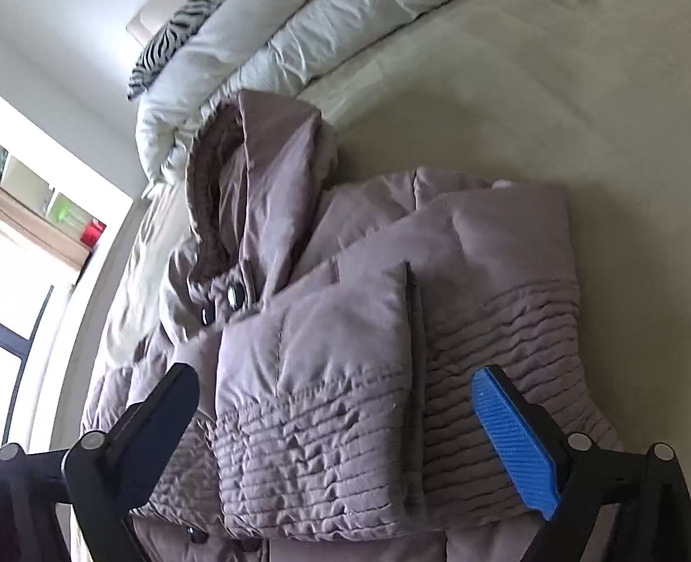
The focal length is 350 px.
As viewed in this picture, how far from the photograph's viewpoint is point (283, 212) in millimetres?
251

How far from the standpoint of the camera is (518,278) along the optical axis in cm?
13.5

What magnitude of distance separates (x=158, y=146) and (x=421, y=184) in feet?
2.383

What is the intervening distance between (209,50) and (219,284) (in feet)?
1.732

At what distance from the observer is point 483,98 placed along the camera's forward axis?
0.271 meters

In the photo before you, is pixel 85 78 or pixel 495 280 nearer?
pixel 495 280

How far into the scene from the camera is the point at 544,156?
0.669 ft

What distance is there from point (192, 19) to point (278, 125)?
1.587ft

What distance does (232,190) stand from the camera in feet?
1.159

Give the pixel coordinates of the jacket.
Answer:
[323, 348]

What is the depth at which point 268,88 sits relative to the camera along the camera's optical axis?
1.890ft

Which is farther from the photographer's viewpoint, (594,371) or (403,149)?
(403,149)

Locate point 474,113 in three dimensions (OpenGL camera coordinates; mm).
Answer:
(116, 147, -268)

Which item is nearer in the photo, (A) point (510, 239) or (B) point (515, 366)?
(B) point (515, 366)

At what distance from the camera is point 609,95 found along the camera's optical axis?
0.182 m

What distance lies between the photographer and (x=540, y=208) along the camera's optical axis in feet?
0.506

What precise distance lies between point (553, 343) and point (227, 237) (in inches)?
12.74

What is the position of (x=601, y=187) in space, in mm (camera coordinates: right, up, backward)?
(159, 56, -166)
